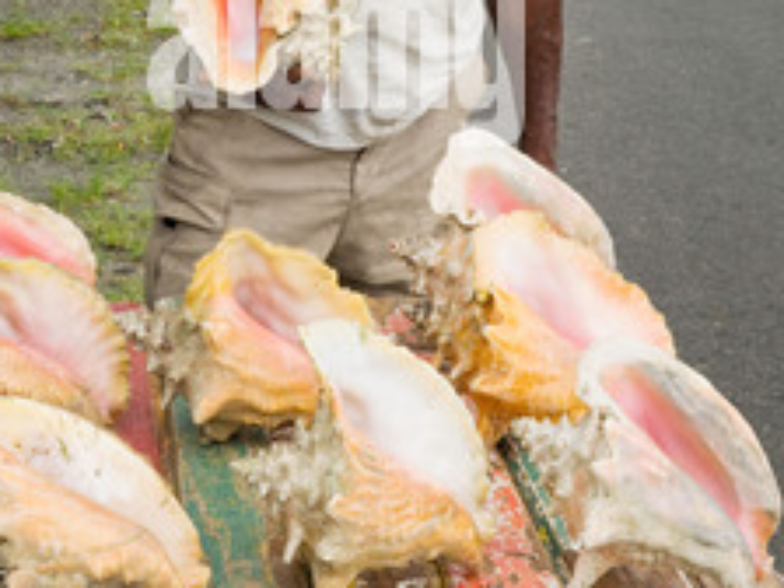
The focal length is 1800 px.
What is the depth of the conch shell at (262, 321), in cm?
203.3
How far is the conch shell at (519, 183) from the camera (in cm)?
221.1
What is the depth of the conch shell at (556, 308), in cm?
201.4
